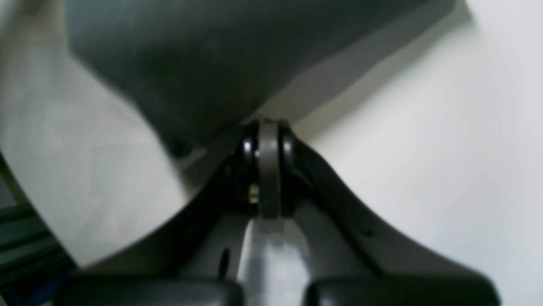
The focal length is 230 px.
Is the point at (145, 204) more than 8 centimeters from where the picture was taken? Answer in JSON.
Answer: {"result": true}
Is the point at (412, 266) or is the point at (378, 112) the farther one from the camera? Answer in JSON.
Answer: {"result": "point at (378, 112)"}
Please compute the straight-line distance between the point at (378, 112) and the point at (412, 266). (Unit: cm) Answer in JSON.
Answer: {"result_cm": 8}
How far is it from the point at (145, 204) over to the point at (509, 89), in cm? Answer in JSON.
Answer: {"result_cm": 19}
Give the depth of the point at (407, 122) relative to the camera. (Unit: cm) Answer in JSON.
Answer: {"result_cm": 11}
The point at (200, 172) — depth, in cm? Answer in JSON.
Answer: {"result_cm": 13}
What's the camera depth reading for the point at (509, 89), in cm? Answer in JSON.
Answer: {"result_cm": 10}
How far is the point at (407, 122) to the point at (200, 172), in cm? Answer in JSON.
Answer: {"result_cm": 11}
